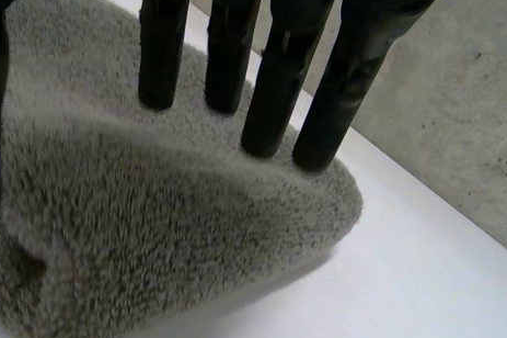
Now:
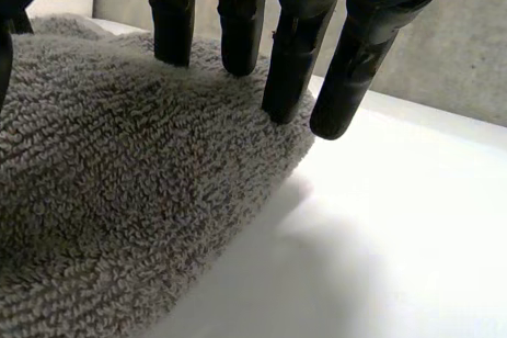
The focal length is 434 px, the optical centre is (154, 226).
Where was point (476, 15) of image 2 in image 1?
[441, 82]
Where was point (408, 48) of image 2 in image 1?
[380, 90]
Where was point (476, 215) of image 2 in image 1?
[354, 246]
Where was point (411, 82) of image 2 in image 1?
[371, 121]
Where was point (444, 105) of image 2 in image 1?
[389, 151]
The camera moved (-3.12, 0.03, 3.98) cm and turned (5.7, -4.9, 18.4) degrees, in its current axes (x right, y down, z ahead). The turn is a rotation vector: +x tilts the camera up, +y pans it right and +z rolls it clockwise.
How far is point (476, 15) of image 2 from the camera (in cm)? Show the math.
Match in image 1: (441, 82)
Lens distortion: small
With the camera's turn undone = (441, 82) rotated by (-5.7, 4.9, -18.4) degrees = (428, 32)
Parallax in x = 428 - 476 = -48 px
Pixels from centre = 428 - 154 = 274 px
Depth = (focal length × move right - pixels from centre × move ahead) / parallax = (434 × (-3.12) - 274 × 3.98) / (-48) = (-1354.08 - 1090.52) / (-48) = -2444.6 / (-48) = 50.9 cm
